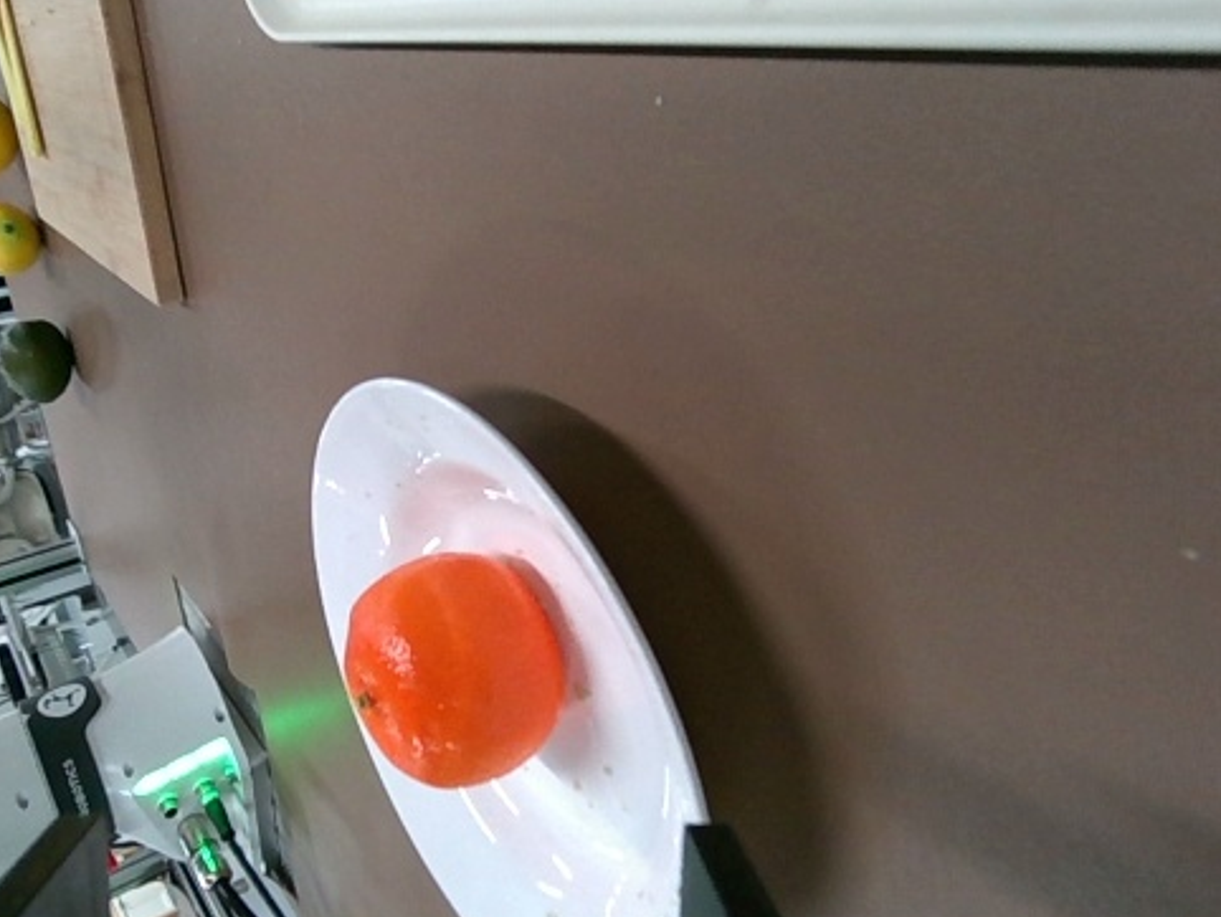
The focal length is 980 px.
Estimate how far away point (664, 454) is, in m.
0.246
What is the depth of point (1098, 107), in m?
0.141
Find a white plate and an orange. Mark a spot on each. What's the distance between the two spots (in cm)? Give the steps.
White plate: at (553, 857), depth ≈ 33.6 cm
Orange: at (452, 659), depth ≈ 28.2 cm
Difference across the image ≈ 8.5 cm
Depth difference = 33.6 - 28.2 = 5.4 cm
Straight-line distance = √(difference across the image² + depth difference²) = √(8.5² + 5.4²) = 10.1 cm
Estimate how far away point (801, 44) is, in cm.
17.7
